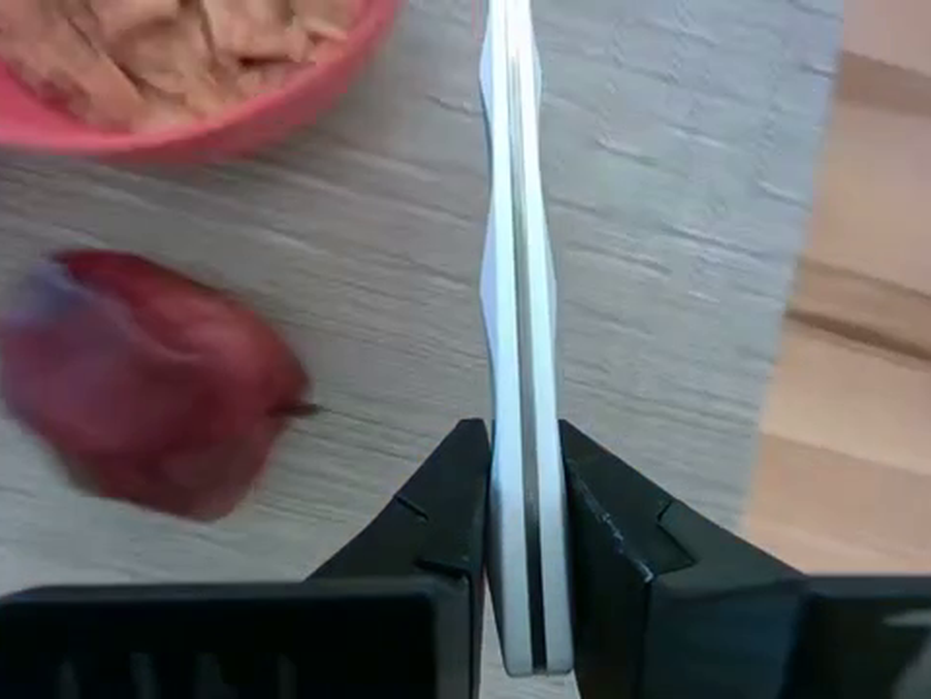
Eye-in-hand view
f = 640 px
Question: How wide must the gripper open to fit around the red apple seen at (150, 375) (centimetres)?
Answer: 6.8 cm

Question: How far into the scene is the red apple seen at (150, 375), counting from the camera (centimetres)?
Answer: 14.4 cm

